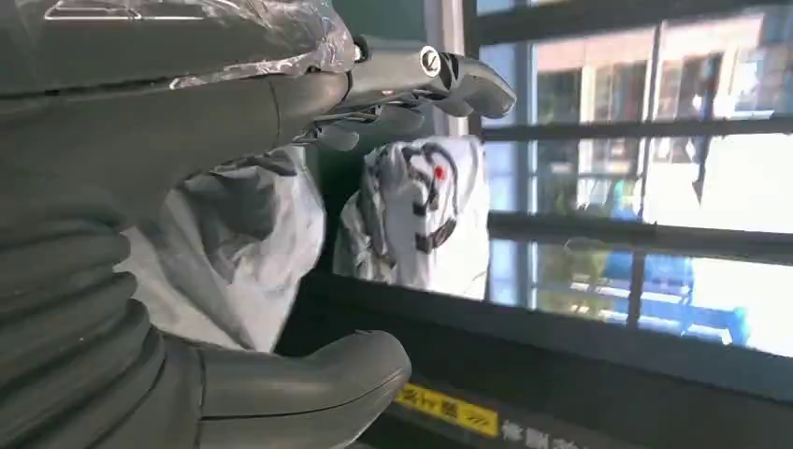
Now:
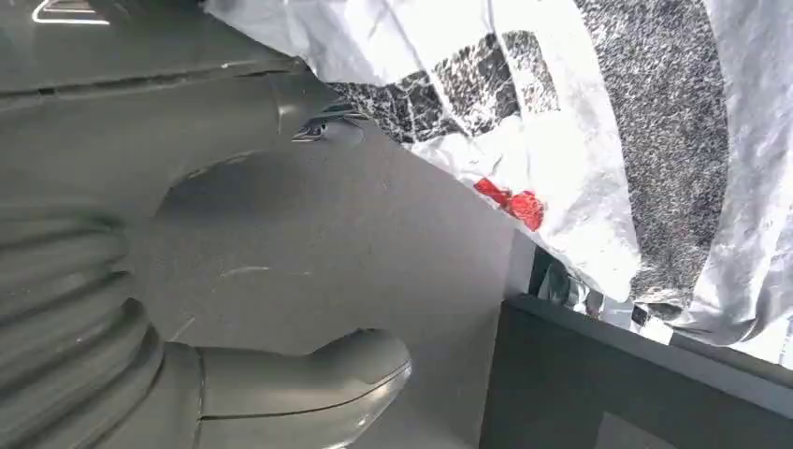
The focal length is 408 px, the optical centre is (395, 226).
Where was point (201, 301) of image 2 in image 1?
out of view
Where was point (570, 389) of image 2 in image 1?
[299, 341]
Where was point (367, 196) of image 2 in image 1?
out of view
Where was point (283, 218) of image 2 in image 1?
out of view
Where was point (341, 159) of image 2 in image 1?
out of view
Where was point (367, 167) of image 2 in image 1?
out of view
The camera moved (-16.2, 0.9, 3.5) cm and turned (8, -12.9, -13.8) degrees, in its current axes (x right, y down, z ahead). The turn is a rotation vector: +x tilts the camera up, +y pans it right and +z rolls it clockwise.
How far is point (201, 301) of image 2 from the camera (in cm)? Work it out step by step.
In image 1: out of view, so can't triangulate
Depth ≈ 16.0 cm
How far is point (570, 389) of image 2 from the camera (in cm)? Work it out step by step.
In image 1: (299, 341)
Lens distortion: small
Without the rotation = (299, 341) rotated by (-8, 12.9, 13.8) degrees = (358, 384)
Disparity in x = 358 - 570 = -212 px
Pixels from centre = 358 - 395 = -37 px
Depth = (focal length × move right - pixels from centre × move ahead) / disparity = (408 × (-16.2) - (-37) × 3.5) / (-212) = (-6609.6 - (-129.5)) / (-212) = -6480.1 / (-212) = 30.6 cm
